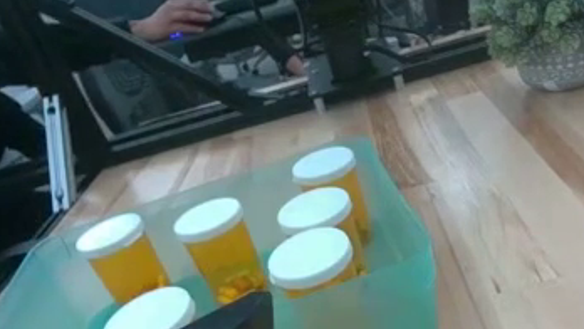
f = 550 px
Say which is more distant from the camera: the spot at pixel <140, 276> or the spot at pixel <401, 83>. the spot at pixel <401, 83>
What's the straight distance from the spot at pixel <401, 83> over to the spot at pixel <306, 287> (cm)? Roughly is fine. 49 cm
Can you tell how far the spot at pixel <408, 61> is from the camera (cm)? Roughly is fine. 73 cm
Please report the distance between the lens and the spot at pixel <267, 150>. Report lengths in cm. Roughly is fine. 65 cm
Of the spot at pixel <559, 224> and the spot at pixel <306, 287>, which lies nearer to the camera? the spot at pixel <306, 287>
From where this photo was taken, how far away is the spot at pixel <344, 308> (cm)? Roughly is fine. 25 cm
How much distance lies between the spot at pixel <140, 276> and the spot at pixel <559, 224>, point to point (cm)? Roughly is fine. 29 cm
